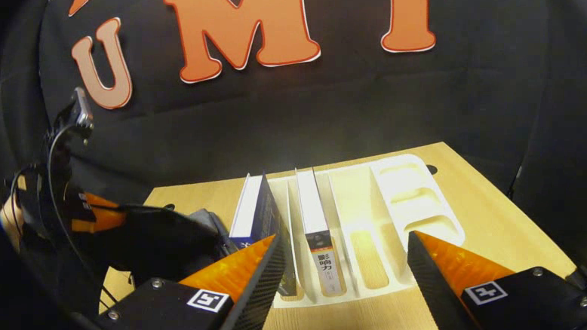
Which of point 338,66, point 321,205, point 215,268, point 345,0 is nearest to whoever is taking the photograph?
point 215,268

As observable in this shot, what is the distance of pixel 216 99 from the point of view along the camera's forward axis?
0.596 m

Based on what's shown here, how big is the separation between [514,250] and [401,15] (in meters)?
0.675

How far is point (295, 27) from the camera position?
465mm

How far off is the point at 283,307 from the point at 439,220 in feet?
1.125

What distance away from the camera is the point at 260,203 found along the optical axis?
356 mm

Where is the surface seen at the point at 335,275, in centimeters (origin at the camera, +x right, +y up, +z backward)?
(5.8, -20.3, -34.8)

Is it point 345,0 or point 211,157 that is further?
point 211,157

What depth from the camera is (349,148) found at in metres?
0.716

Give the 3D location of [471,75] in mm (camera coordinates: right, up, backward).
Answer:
(527, 297, -530)

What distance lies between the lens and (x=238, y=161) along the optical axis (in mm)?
756

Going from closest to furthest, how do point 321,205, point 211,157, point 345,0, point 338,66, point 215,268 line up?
point 215,268 < point 321,205 < point 345,0 < point 338,66 < point 211,157

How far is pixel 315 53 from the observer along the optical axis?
51.2 centimetres

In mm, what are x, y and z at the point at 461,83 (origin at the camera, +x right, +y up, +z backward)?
(494, 270, -552)

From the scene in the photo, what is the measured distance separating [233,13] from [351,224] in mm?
613

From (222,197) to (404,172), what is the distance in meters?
0.541

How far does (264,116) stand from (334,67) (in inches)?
9.30

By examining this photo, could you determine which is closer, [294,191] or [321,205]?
[321,205]

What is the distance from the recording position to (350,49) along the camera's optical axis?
1.654ft

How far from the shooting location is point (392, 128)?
67.0cm

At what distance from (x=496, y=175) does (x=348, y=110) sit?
0.720 metres

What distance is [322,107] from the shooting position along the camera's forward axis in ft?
2.031

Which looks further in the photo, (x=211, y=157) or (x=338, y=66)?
(x=211, y=157)
